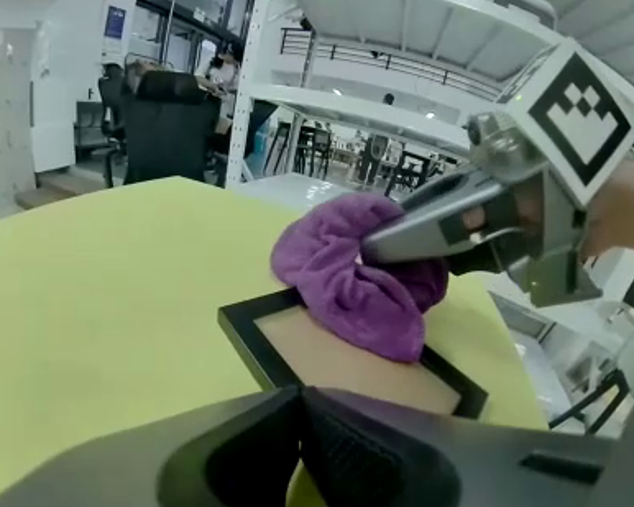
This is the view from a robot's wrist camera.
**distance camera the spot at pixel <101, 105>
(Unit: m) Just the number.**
2.198

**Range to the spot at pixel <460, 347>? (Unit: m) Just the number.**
0.206

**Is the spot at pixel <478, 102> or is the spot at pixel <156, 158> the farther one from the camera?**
spot at pixel <478, 102>

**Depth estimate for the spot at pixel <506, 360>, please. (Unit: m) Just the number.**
0.204

